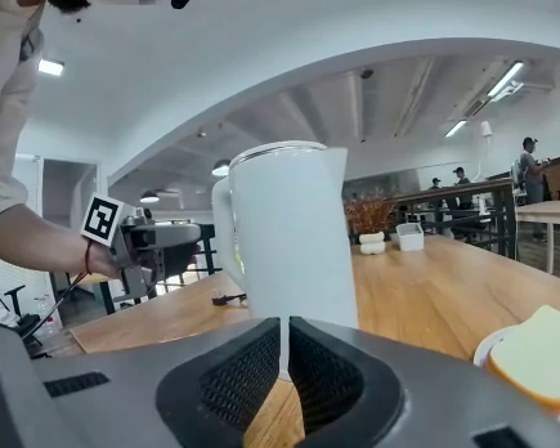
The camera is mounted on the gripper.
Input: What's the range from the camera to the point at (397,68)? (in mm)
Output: 2835mm
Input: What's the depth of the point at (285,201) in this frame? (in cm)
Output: 18.7cm
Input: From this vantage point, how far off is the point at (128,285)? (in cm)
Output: 24.9cm
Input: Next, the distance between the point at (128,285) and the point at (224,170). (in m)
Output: 3.686m
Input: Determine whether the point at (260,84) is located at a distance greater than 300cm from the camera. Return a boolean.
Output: false
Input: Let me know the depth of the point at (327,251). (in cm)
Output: 19.2cm
